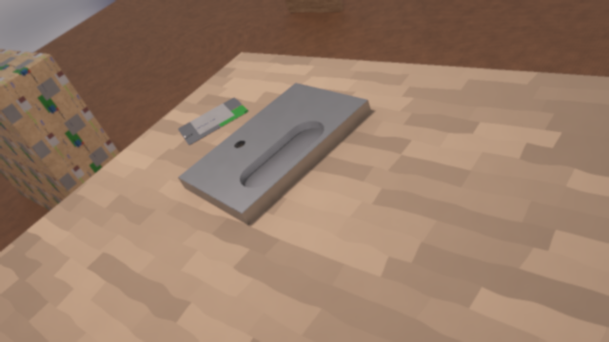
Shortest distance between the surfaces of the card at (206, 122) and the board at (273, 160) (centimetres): 4 centimetres
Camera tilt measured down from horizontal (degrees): 37 deg
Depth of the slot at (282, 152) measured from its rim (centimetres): 1 centimetre
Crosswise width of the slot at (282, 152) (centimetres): 4 centimetres
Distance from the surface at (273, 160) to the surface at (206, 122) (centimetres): 16 centimetres
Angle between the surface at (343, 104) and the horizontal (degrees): 0 deg
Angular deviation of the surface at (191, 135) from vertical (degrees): 90 deg
